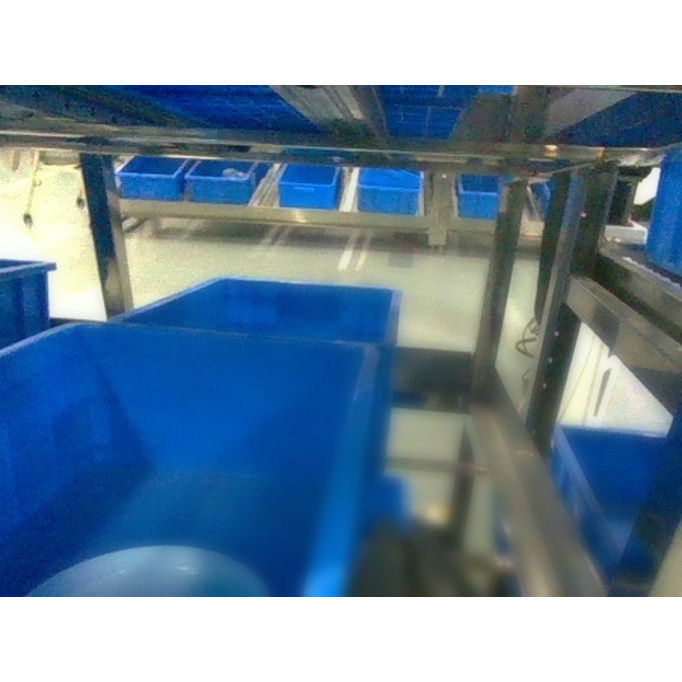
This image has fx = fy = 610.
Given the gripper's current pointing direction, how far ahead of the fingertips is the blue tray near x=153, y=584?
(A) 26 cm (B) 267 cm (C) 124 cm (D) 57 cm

(A) 26 cm

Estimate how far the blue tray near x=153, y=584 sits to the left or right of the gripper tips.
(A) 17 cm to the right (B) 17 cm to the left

(B) 17 cm to the left

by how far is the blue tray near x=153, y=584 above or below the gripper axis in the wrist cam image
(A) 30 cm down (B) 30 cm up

(A) 30 cm down

